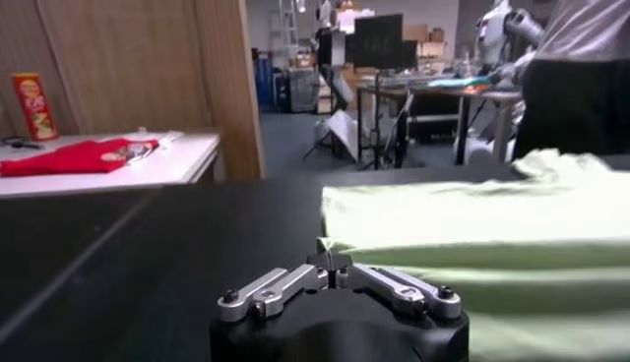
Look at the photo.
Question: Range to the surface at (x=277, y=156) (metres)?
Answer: 3.719 metres.

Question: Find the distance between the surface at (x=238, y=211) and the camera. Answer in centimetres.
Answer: About 47.6 centimetres from the camera.

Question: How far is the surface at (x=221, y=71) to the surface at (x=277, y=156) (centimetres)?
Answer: They're about 260.4 centimetres apart.

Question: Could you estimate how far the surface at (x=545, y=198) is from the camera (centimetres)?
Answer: It's roughly 46.0 centimetres from the lens.

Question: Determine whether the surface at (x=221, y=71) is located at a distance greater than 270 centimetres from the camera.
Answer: Nope.

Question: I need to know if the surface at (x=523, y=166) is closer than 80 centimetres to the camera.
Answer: Yep.

